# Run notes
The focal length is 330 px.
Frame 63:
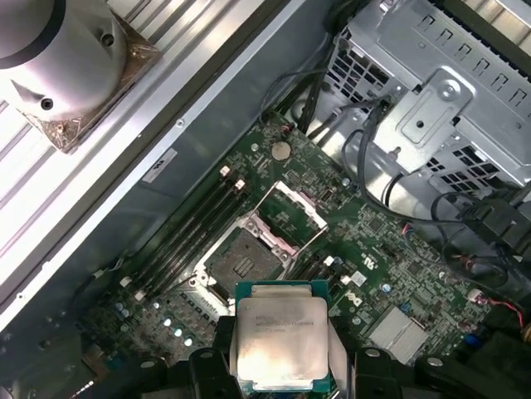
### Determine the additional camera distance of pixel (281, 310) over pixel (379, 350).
45 mm

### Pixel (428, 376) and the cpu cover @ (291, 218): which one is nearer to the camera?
Pixel (428, 376)

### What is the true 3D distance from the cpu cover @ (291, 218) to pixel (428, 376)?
241 mm

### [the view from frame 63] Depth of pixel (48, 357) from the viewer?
248 mm

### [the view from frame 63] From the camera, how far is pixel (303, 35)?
278 mm

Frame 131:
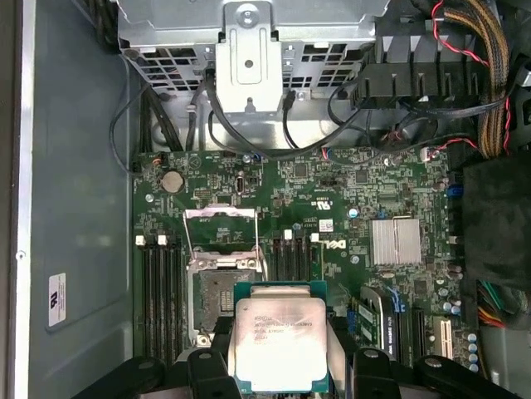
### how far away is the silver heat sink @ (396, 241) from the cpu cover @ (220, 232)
164 mm

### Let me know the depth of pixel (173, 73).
291 mm

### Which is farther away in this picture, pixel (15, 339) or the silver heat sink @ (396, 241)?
The silver heat sink @ (396, 241)

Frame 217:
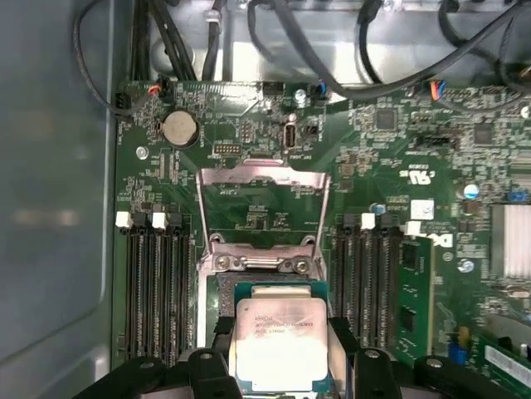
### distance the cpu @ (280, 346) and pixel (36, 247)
115 mm

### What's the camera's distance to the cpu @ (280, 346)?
153 mm

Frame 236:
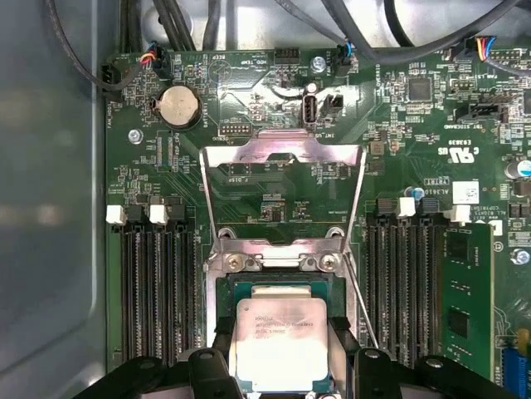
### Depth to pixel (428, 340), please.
162 mm

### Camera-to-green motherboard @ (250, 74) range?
169 mm

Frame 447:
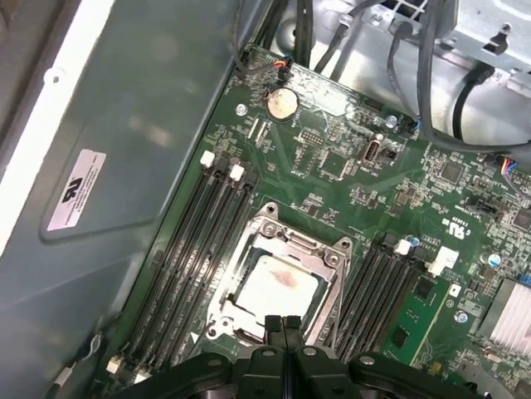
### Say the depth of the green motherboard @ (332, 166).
222 mm

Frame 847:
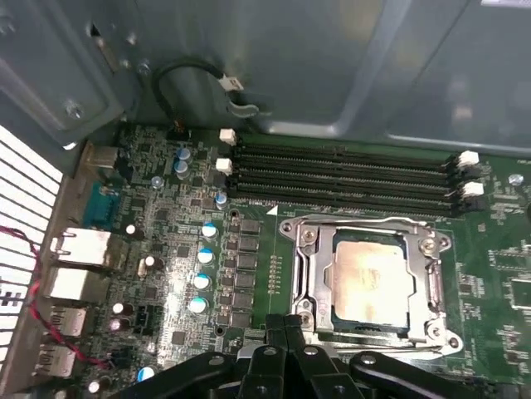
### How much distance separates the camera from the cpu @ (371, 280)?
179 mm

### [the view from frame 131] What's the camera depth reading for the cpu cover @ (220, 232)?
314 mm

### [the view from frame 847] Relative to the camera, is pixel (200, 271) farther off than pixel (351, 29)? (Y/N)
Y

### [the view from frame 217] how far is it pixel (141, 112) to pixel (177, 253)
88 mm

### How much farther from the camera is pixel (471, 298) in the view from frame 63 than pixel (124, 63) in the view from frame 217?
118 mm

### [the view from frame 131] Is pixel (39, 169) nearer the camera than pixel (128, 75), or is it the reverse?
Pixel (39, 169)

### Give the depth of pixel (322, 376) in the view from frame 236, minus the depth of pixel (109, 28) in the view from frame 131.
-91 mm

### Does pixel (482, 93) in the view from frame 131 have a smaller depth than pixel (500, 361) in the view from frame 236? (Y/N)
N

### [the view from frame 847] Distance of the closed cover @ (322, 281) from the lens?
180 mm

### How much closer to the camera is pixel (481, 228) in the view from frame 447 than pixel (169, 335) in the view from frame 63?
112 mm

